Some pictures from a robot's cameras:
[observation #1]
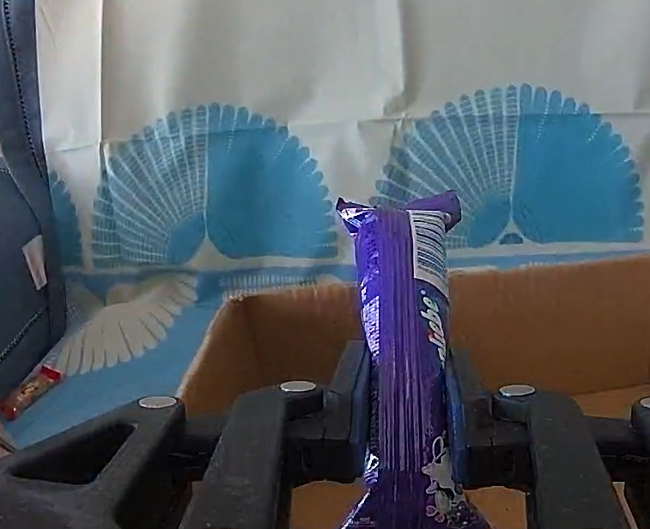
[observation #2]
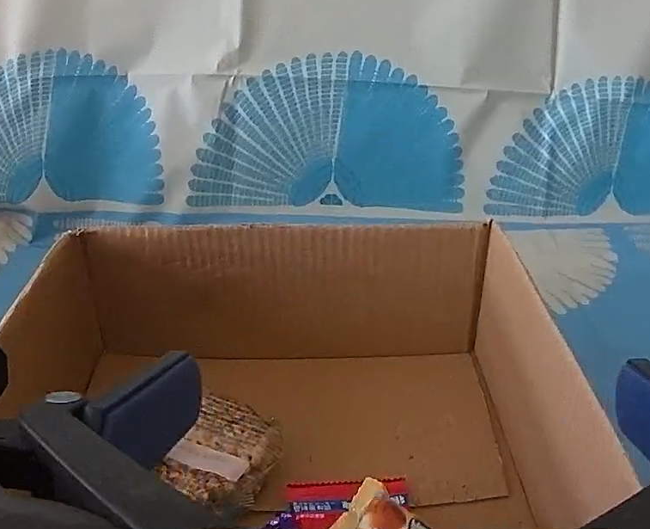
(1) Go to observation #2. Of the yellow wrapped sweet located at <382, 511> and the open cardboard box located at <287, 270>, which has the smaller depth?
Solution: yellow wrapped sweet
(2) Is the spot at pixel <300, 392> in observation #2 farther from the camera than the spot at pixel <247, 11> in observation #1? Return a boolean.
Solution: False
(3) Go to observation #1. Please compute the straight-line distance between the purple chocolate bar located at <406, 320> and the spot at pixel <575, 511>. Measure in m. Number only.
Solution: 0.065
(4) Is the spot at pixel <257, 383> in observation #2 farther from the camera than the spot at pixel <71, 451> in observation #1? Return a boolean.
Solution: True
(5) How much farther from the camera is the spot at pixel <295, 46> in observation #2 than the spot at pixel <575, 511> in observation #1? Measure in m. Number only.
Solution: 0.537
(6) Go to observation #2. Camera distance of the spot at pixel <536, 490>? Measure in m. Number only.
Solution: 0.312
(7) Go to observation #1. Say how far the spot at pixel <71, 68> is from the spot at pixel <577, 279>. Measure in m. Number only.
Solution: 0.556
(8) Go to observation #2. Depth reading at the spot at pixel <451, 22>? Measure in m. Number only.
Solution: 0.595
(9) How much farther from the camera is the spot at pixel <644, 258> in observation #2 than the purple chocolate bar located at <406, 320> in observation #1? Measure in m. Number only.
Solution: 0.468
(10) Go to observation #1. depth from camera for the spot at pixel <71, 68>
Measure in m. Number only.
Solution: 0.640
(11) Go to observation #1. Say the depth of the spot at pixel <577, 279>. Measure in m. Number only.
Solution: 0.362
